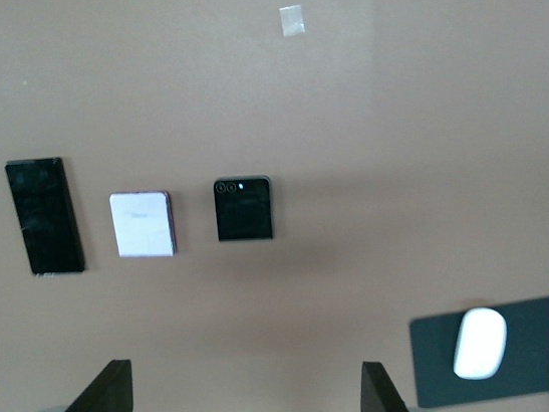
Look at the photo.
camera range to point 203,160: 0.496 m.
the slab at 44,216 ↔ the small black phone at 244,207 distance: 0.265 m.
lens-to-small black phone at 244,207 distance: 0.505 m.
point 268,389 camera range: 0.585 m.
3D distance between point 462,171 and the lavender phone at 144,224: 0.413 m.
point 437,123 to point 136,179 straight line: 0.383 m.
